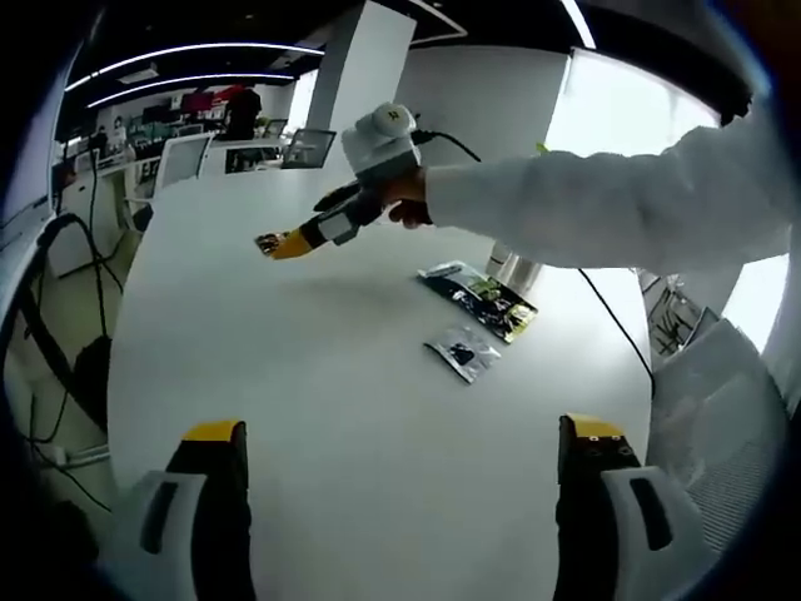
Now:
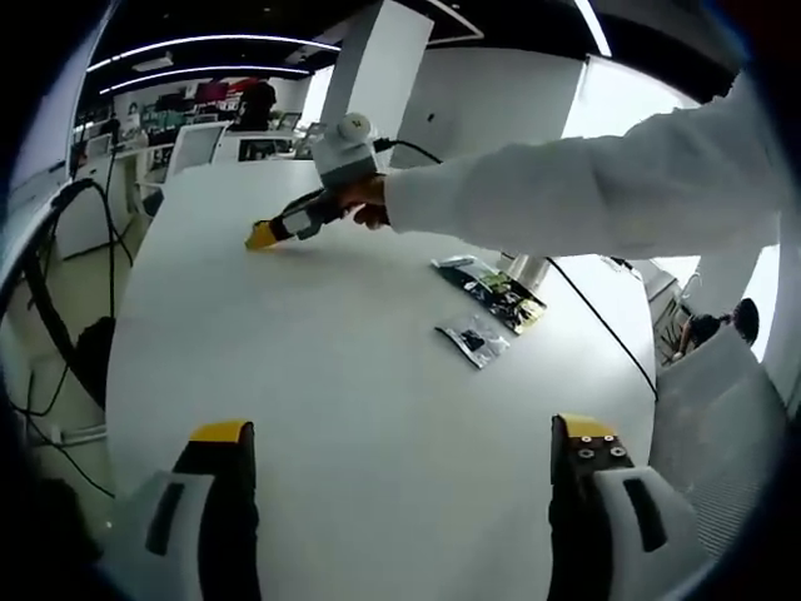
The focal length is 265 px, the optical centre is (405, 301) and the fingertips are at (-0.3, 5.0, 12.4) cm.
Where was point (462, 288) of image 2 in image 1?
[450, 298]
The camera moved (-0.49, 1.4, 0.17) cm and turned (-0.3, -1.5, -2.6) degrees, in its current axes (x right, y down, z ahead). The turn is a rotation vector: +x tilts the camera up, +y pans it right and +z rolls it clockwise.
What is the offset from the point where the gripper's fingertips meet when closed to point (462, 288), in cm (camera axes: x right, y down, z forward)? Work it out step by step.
Same point in image 1: (450, 298)
Lens distortion: small
Corrected for the turn = (450, 298) rotated by (0.3, 1.5, 2.6) degrees = (457, 299)
Disparity in y = 299 - 288 = 11 px
Pixels from centre = 299 - 301 = -2 px
Depth = (focal length * move down - pixels from centre * move ahead) / disparity = (265 * 1.4 - (-2) * 0.17) / 11 = (371 - (-0.34)) / 11 = 371.34 / 11 = 33.8 cm
Right of the camera ~ 7.4 cm
Down from the camera ~ -1.6 cm
Offset = (right, down, depth) - fingertips = (7.4, -1.6, 33.8) - (-0.3, 5.0, 12.4) = (7.7, -6.6, 21.4) cm
Would the fingertips close on that exact spot? no
